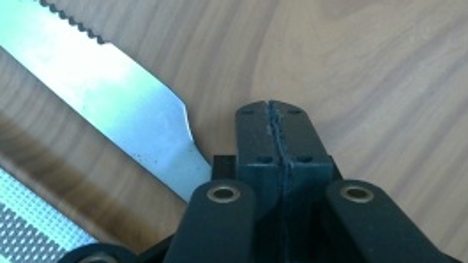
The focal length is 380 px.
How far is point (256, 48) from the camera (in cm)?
11.2
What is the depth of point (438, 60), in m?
0.118
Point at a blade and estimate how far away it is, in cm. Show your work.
Position in the image: (108, 89)
Edge pixels: (32, 72), (72, 25)
Size in the image = sqrt((72 - 32)^2 + (72 - 25)^2) = 62 px
Actual size ≈ 1.7 cm
Depth = focal length * actual size / size in the image = 380 * 1.7 / 62 = 10.4 cm
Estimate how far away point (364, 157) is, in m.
0.115
